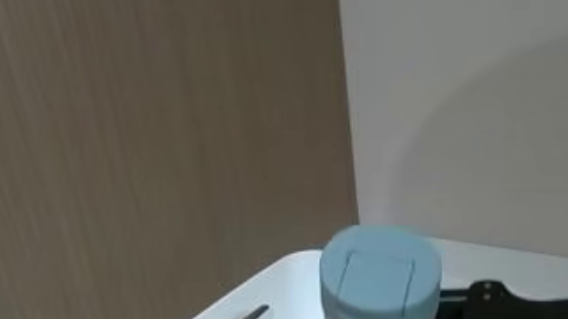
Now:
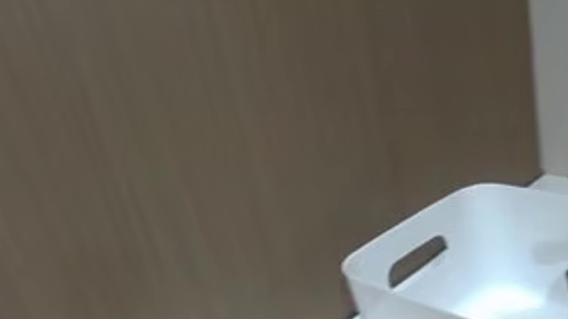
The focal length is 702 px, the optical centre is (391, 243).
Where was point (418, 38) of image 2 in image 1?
[238, 99]
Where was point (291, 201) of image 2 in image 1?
[106, 275]
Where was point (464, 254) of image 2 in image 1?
out of view
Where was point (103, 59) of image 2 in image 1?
out of view
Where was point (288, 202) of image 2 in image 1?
[102, 277]
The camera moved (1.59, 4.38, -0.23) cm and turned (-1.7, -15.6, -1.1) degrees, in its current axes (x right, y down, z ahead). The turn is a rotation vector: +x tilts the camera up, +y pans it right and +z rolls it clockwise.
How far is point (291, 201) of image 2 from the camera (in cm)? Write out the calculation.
Match in image 1: (106, 275)
Lens distortion: small
With the camera's turn undone = (106, 275) rotated by (1.7, 15.6, 1.1) degrees = (311, 249)
Shift in y = 249 − 201 = 48 px
Pixels from centre = 249 − 243 = 6 px
Depth = (focal length × move down − pixels from centre × move ahead) ÷ shift = (702 × 4.38 − 6 × (-0.23)) ÷ 48 = (3074.76 − (-1.38)) ÷ 48 = 3076.14 ÷ 48 = 64.1 cm
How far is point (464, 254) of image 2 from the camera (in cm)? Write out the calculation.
Match in image 1: out of view, so can't triangulate
Depth ≈ 67.9 cm
